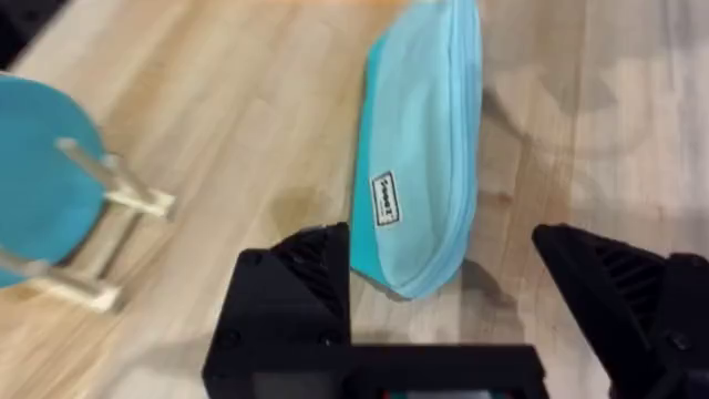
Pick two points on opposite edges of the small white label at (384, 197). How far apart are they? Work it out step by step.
True size ≈ 3.1 cm
Endpoints: (382, 174), (388, 224)
Size in pixels = sqrt((388 - 382)^2 + (224 - 174)^2) = 50 px
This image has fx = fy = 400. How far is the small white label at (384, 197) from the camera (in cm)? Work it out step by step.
Distance from the camera = focal length * true size / size in pixels = 400 * 3.1 / 50 = 24.8 cm
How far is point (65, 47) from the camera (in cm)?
33.0
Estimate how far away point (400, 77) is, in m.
0.261
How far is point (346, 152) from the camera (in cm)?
31.9
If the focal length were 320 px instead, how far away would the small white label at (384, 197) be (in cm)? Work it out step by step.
Distance from the camera = focal length * true size / size in pixels = 320 * 3.1 / 50 = 19.8 cm
